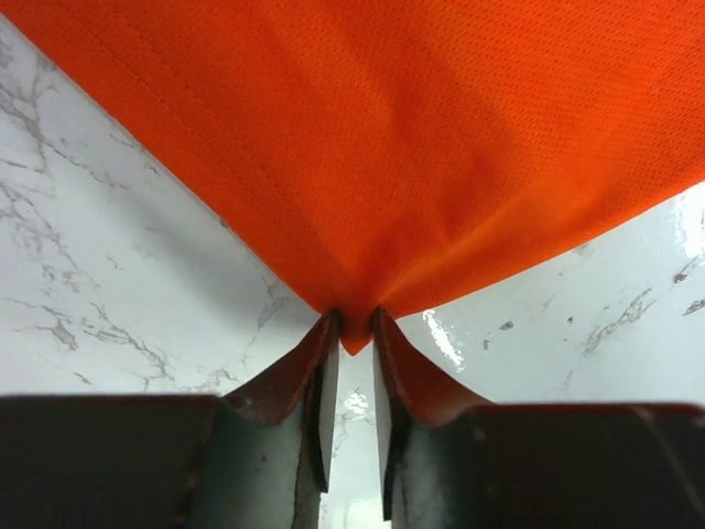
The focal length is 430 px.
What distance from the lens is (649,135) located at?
122mm

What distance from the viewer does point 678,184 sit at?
0.13 meters

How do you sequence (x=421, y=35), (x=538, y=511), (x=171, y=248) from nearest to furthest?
(x=538, y=511)
(x=421, y=35)
(x=171, y=248)

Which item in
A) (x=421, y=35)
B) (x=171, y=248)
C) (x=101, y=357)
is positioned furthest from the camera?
(x=101, y=357)

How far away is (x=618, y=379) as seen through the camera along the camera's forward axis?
0.21 m

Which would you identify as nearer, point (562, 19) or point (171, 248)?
point (562, 19)

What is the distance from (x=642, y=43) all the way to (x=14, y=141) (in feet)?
0.51

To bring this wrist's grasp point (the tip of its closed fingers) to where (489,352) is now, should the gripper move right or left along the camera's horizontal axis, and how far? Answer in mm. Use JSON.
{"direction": "right", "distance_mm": 56}

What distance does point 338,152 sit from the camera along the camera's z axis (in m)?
0.11

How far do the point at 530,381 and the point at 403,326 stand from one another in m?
0.08

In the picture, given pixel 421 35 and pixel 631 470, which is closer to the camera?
pixel 631 470

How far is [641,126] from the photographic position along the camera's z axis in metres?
0.12

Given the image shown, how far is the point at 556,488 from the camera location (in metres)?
0.03

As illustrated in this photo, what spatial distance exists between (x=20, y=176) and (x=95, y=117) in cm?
2.6

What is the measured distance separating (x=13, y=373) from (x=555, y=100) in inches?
7.44

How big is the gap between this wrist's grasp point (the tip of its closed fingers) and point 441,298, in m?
0.03

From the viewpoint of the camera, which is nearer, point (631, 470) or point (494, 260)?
point (631, 470)

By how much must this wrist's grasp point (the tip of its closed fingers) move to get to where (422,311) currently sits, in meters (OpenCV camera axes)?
(0.024, -0.002, 0.005)

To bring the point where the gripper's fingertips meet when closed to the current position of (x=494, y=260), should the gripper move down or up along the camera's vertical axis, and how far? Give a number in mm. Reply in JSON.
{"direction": "up", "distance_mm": 20}

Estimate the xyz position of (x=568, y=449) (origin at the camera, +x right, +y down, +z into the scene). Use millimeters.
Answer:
(15, 13, 31)

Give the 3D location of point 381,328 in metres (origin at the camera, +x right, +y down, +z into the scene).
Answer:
(0.007, 0.018, 0.124)

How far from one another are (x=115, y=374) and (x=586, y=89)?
173mm

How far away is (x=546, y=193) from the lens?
0.426 ft

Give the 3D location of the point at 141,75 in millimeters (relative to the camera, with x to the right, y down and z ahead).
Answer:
(-49, -43, 95)

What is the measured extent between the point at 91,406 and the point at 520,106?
0.11m

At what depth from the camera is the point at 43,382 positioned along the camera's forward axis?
14.9 cm

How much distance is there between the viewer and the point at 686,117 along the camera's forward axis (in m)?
0.12
